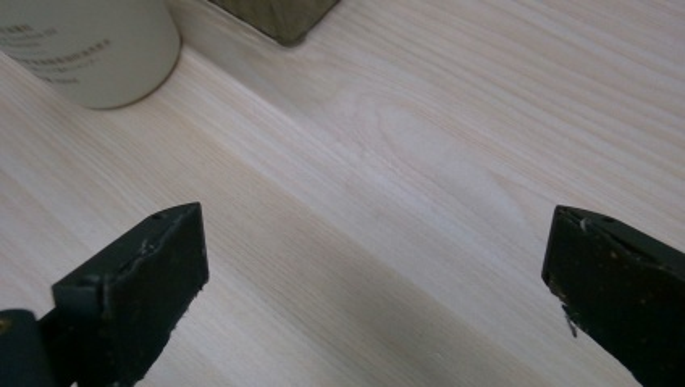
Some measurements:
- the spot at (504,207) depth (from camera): 17.3 centimetres
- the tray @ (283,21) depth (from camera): 19.7 centimetres
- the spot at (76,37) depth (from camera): 15.5 centimetres
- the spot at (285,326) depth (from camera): 15.7 centimetres
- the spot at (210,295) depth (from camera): 16.3 centimetres
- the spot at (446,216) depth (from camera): 17.2 centimetres
